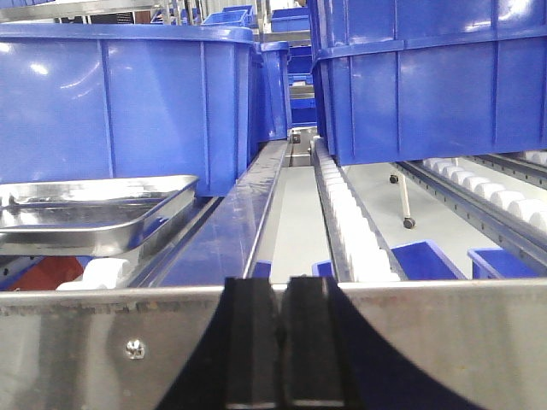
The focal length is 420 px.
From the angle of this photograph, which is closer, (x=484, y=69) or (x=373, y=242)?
(x=373, y=242)

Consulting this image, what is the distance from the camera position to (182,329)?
0.161 meters

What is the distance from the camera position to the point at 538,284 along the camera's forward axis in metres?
0.152

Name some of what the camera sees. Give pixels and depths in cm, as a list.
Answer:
- big blue bin (120, 94): 43.3 cm

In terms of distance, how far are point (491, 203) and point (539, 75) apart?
21.8 centimetres

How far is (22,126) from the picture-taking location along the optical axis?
17.30 inches

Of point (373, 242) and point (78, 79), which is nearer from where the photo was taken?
point (373, 242)

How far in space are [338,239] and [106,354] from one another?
20.6cm

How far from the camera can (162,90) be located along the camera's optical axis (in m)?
0.435

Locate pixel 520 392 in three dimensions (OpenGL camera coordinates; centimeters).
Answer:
(9.0, -7.4, -15.4)

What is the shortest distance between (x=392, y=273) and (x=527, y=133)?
477 mm

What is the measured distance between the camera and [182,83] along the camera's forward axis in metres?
0.434

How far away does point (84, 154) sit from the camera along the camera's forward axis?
17.60 inches

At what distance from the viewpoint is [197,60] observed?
429mm

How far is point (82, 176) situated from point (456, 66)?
505 millimetres

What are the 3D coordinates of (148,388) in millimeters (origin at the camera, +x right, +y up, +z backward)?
(-46, -74, -158)

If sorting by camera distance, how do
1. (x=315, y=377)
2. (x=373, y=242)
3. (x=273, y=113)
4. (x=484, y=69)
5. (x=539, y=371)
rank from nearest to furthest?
(x=315, y=377), (x=539, y=371), (x=373, y=242), (x=484, y=69), (x=273, y=113)

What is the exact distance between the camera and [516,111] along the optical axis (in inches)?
23.54
